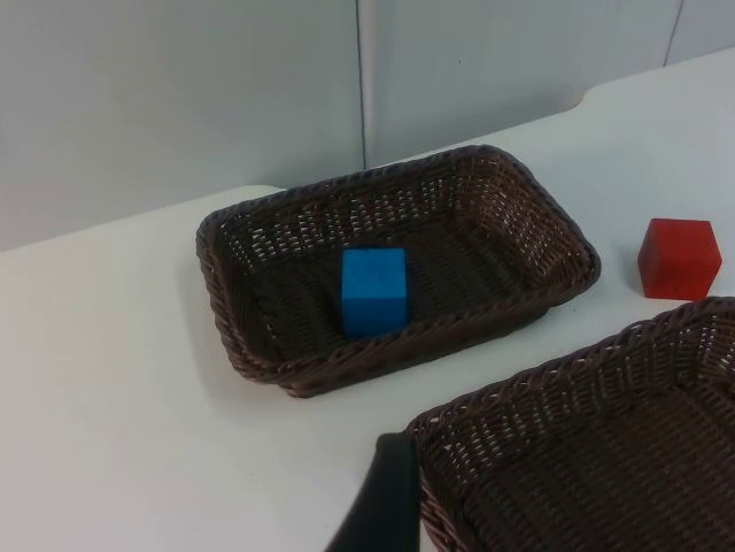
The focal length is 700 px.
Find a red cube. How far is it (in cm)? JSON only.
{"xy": [678, 259], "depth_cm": 57.5}
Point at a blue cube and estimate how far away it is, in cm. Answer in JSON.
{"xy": [373, 291], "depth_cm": 52.9}
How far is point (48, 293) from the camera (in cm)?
63.1
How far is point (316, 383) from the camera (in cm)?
52.4
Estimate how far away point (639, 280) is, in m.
0.623
